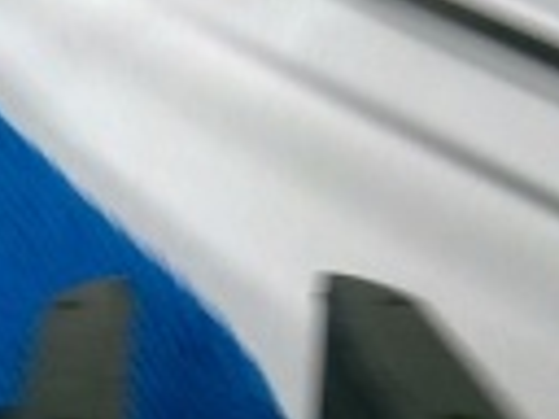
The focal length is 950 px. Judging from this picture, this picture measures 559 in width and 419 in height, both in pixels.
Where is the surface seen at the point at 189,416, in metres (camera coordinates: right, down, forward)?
(-0.010, 0.023, 0.105)

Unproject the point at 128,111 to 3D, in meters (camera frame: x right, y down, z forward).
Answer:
(-0.026, -0.017, 0.162)

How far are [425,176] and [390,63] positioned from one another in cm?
2.4

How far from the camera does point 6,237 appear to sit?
13.2cm

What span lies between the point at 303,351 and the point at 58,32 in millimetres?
76

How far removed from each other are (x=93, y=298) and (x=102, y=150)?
67 mm

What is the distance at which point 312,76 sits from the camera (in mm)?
167

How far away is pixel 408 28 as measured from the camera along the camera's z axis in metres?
0.17

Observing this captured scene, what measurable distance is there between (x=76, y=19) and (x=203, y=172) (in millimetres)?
42

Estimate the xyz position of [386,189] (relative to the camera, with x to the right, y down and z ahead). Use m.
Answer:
(0.016, -0.003, 0.154)

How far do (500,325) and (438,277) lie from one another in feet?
0.04

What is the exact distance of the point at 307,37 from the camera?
6.77 inches

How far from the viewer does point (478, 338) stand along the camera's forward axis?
14.0 cm

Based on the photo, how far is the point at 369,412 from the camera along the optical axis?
0.08m

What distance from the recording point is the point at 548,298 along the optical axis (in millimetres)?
144

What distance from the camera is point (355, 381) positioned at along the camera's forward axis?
0.09 m

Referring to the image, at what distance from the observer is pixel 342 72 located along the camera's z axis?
0.551 ft
